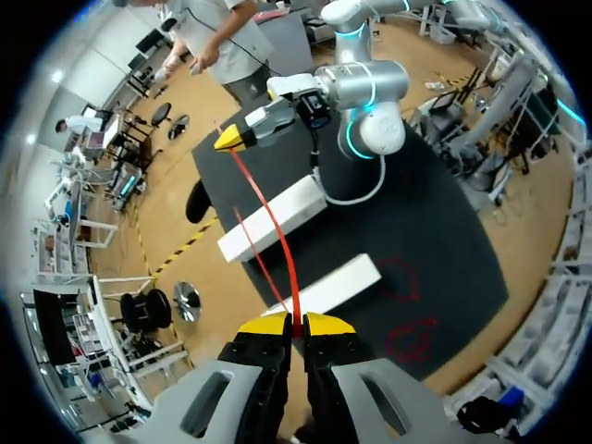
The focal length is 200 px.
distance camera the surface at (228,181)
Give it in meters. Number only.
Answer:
0.61
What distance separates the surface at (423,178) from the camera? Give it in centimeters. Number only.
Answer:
48
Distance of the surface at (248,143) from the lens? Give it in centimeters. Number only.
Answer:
29
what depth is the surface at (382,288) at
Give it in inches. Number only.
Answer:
19
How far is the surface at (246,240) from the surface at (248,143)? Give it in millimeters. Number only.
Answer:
231
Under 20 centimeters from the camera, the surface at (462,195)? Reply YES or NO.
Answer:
NO
